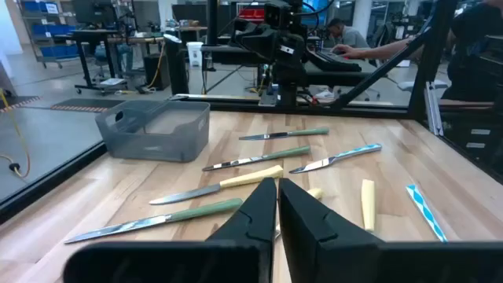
If a reach ended at the yellow-handled knife at (212, 189) instead of the light-blue-handled knife at (325, 162), which way must the arm go to fix it, right or left? -> Right
If the arm swaps the places of the green-handled knife at (229, 204) and the light-blue-handled knife at (325, 162), which way does the light-blue-handled knife at (325, 162) travel in the image, right or left? -> Left
